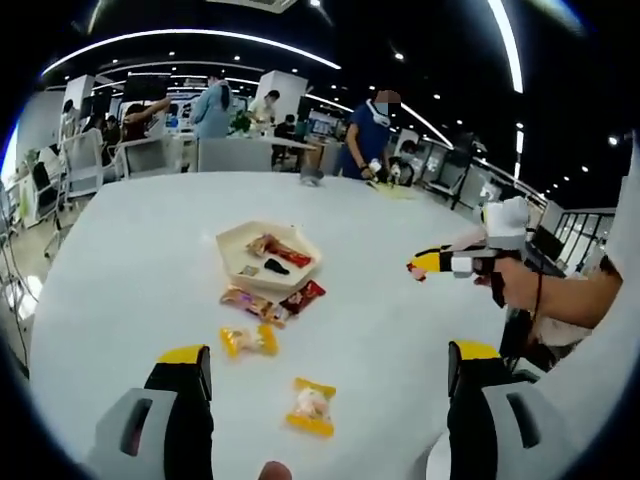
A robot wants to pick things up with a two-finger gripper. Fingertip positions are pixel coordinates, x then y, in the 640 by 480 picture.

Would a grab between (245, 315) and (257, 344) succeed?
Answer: No

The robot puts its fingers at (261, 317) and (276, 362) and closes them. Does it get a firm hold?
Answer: No

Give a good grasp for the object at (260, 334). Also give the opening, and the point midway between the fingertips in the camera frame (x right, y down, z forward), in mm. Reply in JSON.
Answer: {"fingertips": [[242, 321], [256, 366]], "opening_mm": 75, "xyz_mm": [-102, 127, 249]}

